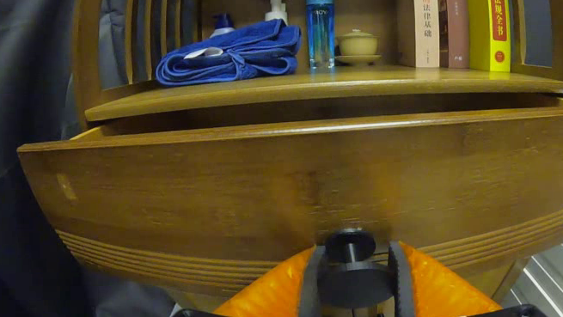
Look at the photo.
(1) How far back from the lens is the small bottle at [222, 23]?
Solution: 500 mm.
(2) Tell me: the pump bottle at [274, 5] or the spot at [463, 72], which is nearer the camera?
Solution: The spot at [463, 72].
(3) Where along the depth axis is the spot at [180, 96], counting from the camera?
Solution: 241 mm.
